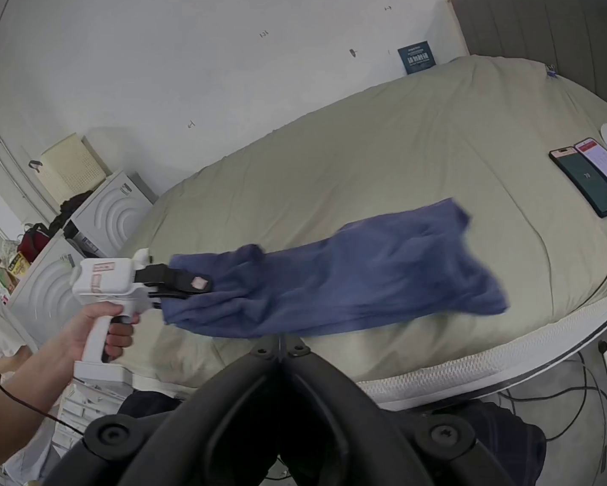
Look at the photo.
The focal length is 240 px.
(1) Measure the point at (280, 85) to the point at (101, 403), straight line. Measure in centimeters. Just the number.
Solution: 195.1
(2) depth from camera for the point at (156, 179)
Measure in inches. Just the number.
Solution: 58.4
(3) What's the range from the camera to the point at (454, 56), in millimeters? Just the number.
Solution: 844
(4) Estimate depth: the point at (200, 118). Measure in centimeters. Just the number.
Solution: 118.1
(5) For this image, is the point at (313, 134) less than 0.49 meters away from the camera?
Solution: no
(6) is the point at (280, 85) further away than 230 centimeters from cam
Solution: no
